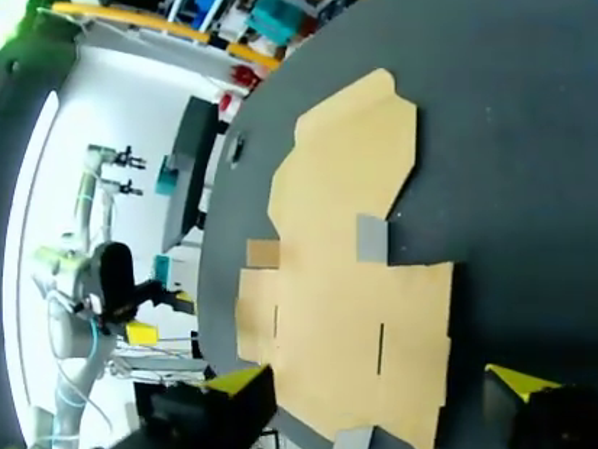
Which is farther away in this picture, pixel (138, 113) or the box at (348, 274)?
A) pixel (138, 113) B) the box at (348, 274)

A

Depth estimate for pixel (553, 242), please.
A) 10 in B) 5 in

B

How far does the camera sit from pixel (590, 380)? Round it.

4 in.

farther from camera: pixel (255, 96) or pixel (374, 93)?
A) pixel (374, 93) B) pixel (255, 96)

B

